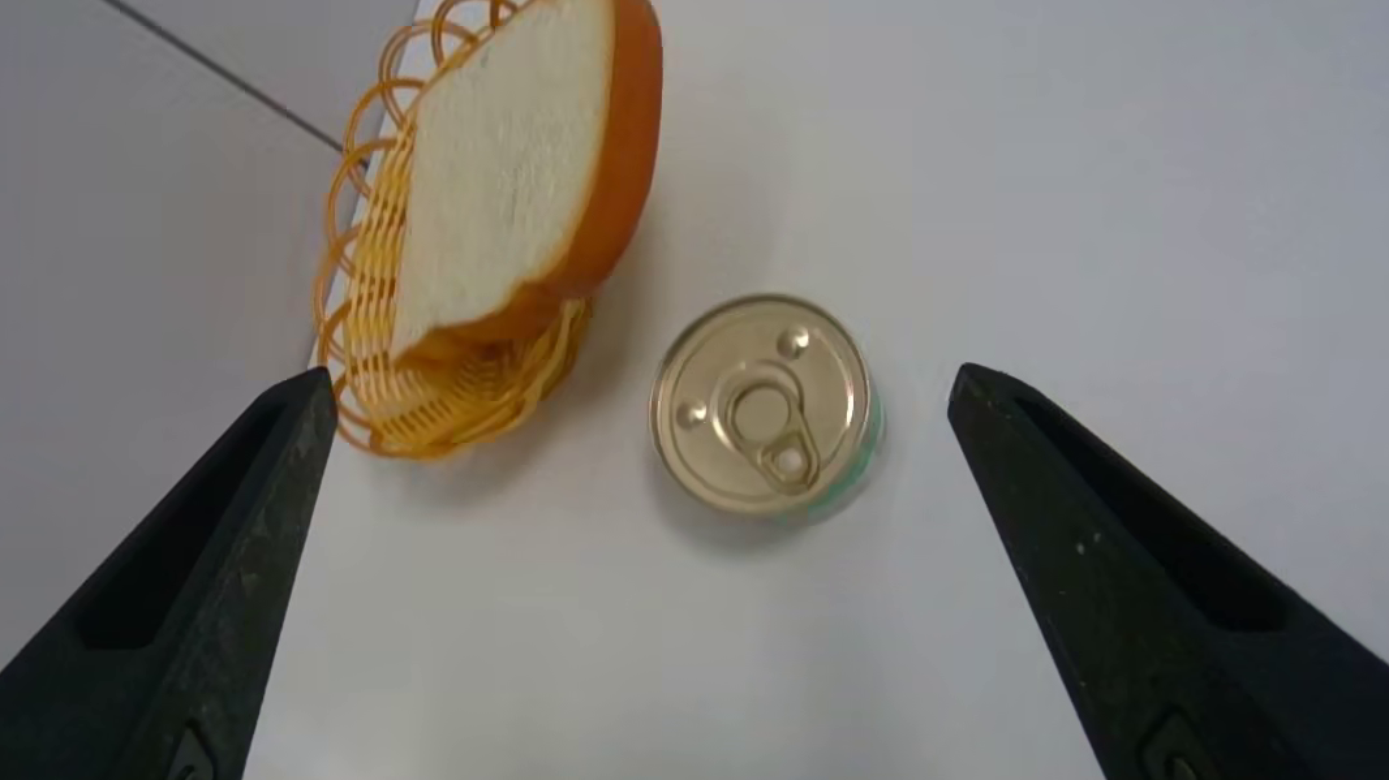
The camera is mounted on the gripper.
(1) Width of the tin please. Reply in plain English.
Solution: The tin has a width of 0.068 metres.
